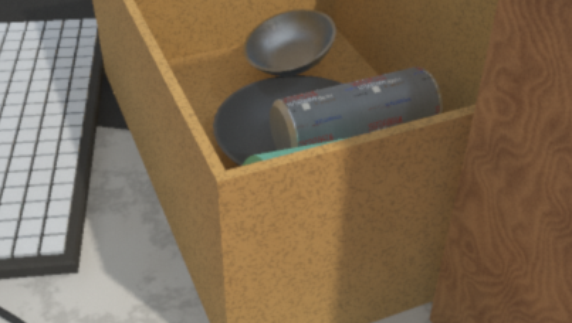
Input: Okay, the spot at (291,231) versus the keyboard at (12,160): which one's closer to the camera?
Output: the spot at (291,231)
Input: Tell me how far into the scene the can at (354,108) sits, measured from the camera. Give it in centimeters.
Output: roughly 57.0cm
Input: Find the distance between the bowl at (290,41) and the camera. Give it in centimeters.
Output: roughly 72.1cm
